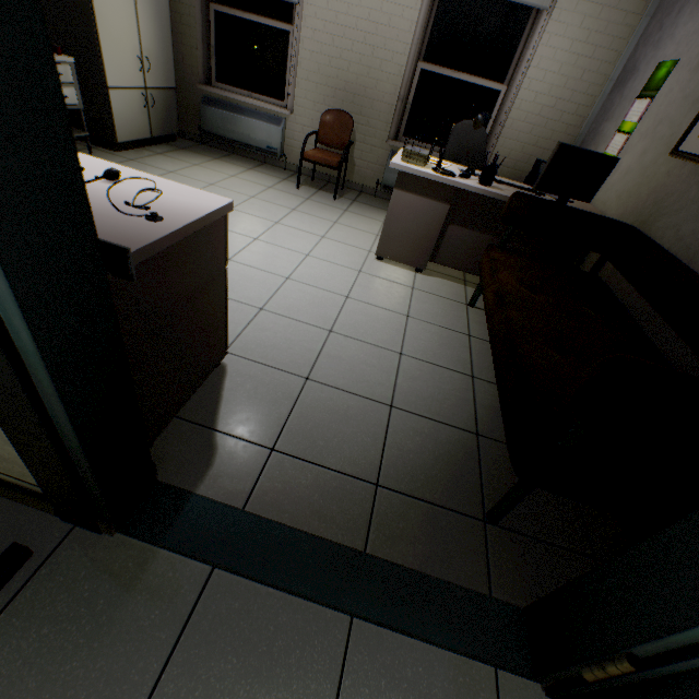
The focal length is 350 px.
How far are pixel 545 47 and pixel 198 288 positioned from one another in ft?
15.7

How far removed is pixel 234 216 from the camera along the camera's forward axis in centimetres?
348

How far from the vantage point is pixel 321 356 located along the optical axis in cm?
216

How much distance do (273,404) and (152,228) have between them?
3.22 feet

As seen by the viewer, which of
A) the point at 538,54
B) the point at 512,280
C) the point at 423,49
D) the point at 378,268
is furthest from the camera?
the point at 423,49

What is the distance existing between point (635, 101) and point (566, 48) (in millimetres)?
1252

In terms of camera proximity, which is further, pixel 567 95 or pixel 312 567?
pixel 567 95

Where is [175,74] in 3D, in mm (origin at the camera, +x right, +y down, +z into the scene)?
(-2294, -3617, 4602)

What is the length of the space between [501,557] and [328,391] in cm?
110

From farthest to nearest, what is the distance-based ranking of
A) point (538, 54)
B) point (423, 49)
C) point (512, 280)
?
point (423, 49) → point (538, 54) → point (512, 280)

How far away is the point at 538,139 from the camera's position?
14.2ft

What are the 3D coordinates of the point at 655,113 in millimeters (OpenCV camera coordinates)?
(2465, -1903, 2812)

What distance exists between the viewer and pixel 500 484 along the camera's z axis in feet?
5.66

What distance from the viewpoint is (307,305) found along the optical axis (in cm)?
256

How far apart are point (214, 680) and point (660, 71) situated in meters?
4.83

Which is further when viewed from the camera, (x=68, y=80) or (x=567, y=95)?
(x=567, y=95)

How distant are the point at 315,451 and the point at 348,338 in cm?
93

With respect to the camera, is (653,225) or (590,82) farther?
(590,82)

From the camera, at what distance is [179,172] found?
162 inches

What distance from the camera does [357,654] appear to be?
43.6 inches

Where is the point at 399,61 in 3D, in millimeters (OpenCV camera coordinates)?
(595, -3445, 4184)

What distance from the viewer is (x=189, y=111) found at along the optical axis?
5031 mm

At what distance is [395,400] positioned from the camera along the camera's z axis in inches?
79.2
